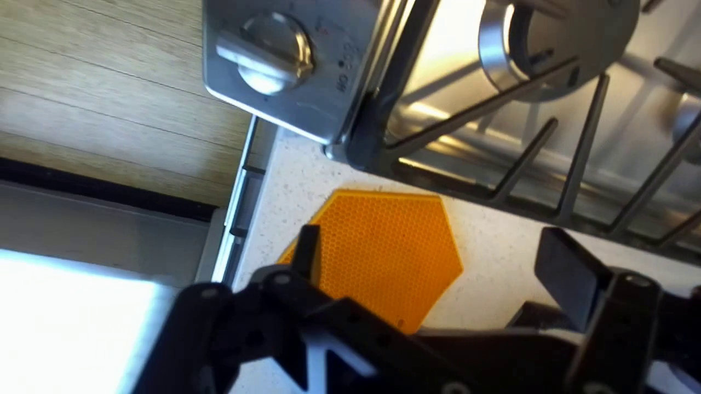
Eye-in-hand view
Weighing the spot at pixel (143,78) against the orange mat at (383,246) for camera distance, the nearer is the orange mat at (383,246).
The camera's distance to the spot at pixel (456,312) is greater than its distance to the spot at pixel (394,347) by 37.7cm.
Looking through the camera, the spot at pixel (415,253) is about 39.7cm away.
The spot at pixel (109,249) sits 107.6cm from the camera.
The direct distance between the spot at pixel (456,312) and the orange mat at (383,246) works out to 14.4cm.
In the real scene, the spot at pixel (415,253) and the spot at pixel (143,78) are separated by 104.9cm, point to point.
